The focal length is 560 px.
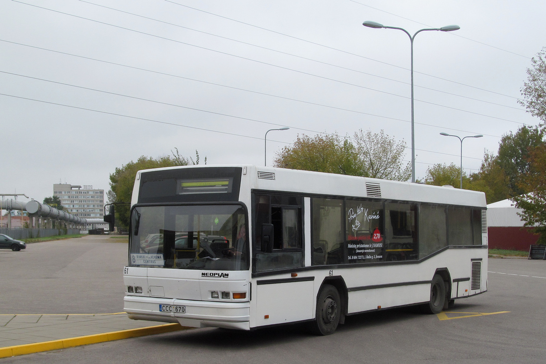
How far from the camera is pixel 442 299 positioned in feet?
43.6

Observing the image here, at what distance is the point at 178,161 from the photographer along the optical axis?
173ft

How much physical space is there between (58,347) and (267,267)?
10.8ft

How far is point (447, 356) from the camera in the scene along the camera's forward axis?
8.20 m

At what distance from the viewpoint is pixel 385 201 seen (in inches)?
459

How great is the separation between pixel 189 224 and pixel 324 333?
316 centimetres

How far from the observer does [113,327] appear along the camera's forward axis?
9750 mm

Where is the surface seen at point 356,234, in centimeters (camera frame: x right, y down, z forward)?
(161, 101, 1073)

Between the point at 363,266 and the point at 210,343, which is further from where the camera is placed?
the point at 363,266

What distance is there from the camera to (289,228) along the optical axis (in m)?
9.23

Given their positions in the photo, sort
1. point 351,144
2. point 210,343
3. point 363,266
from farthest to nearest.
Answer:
point 351,144 → point 363,266 → point 210,343

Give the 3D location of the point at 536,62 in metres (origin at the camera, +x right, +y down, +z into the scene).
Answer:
(23.81, -10.84, 50.69)

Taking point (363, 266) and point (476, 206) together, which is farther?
point (476, 206)

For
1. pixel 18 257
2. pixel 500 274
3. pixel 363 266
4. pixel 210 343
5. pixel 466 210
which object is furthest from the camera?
pixel 18 257

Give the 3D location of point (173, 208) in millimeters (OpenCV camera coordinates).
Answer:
(-1591, 426, 8969)

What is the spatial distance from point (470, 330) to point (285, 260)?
14.1 feet

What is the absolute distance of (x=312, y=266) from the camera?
9547 mm

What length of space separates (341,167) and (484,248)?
27102 millimetres

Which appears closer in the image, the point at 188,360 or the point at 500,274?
the point at 188,360

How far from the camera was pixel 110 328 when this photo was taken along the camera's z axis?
9.64 m

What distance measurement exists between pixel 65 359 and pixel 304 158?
40.1m

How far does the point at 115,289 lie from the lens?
17344 mm

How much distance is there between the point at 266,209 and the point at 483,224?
27.8 ft
